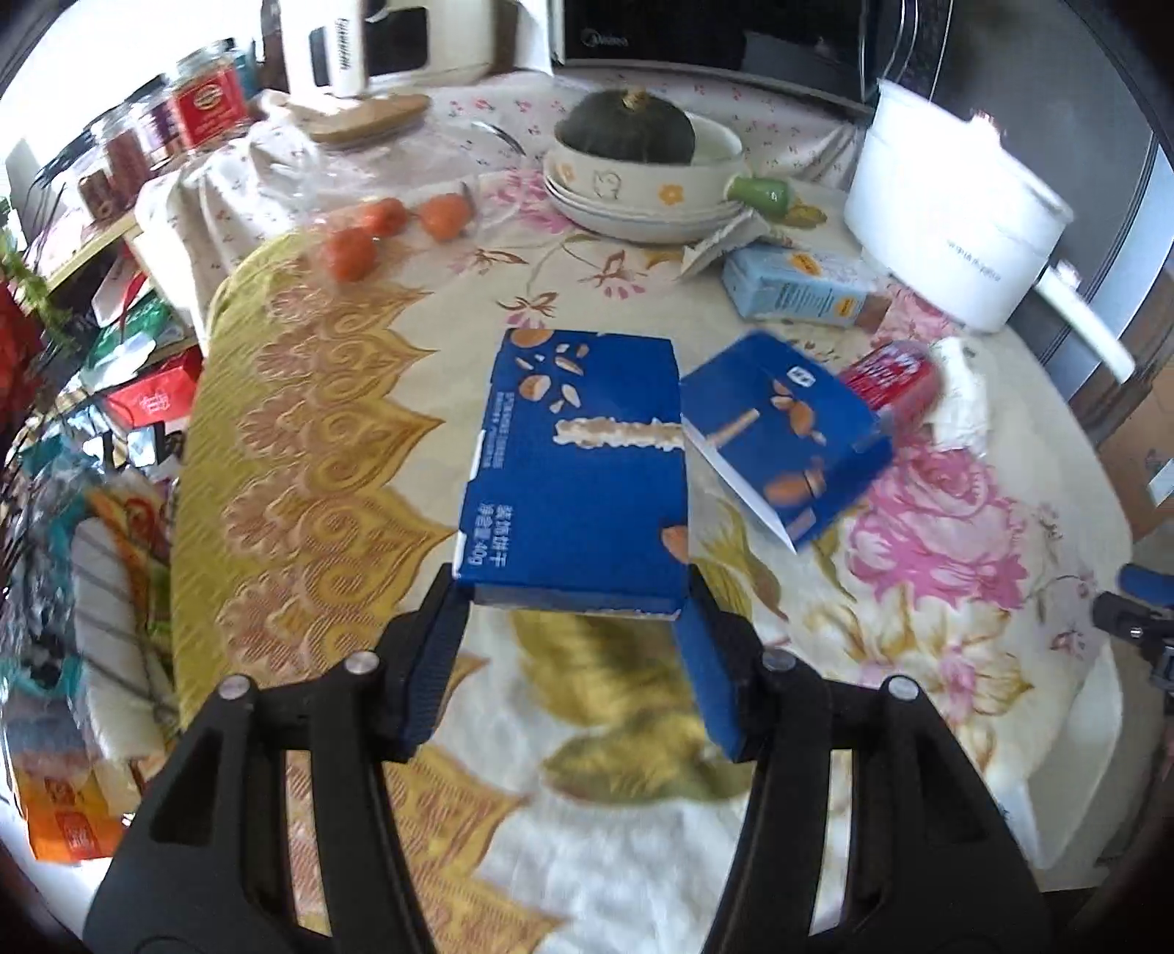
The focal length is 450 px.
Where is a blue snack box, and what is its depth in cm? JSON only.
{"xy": [577, 498], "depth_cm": 11.3}
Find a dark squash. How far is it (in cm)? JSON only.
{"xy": [613, 124], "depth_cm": 24.5}
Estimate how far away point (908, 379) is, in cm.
17.9
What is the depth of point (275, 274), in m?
0.29
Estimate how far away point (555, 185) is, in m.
0.30
